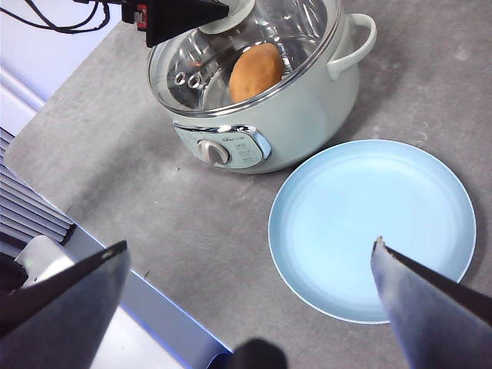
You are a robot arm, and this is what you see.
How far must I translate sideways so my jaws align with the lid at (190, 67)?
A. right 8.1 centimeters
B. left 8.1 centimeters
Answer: B.
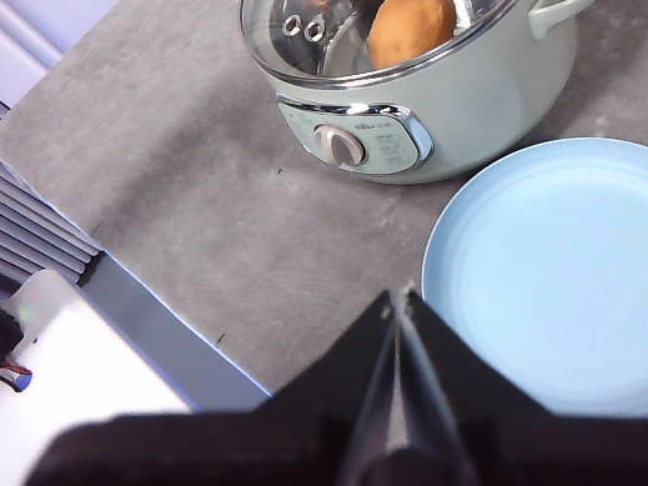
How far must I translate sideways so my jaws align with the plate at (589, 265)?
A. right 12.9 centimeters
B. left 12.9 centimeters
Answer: A.
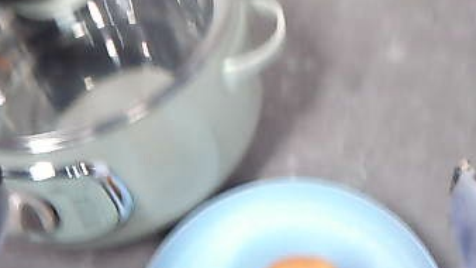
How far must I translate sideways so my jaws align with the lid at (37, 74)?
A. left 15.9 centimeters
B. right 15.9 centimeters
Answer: A.
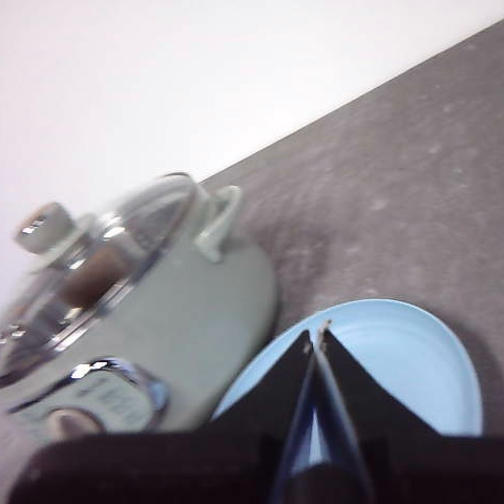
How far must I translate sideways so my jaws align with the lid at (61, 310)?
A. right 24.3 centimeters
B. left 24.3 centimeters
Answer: B.
